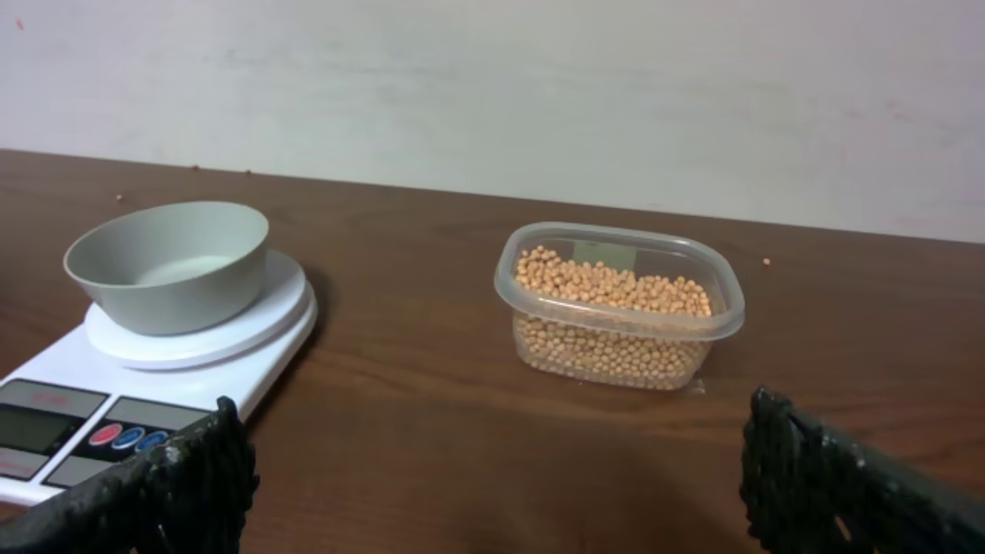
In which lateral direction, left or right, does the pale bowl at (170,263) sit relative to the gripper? Left, as far as I can tell.
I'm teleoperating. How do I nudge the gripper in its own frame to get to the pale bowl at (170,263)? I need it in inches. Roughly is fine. Shift 9 in left, 3 in down and 11 in forward.
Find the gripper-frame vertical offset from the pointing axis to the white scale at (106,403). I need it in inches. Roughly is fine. It's 5 in down.
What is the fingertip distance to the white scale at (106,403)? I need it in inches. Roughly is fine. Estimated at 12 in.
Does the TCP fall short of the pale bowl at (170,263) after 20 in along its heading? no
